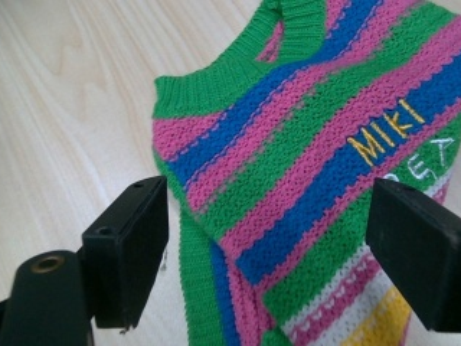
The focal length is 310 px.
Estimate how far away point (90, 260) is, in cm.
6.5
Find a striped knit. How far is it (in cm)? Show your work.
Position in the image: (327, 104)
Opposite edges: (163, 172), (450, 172)
Size in pixels = 450 - 163 = 287 px
True size ~ 12.4 cm
Depth = focal length * true size / size in pixels = 310 * 12.4 / 287 = 13.4 cm
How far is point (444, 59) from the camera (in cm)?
13.8
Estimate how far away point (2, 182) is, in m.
0.192
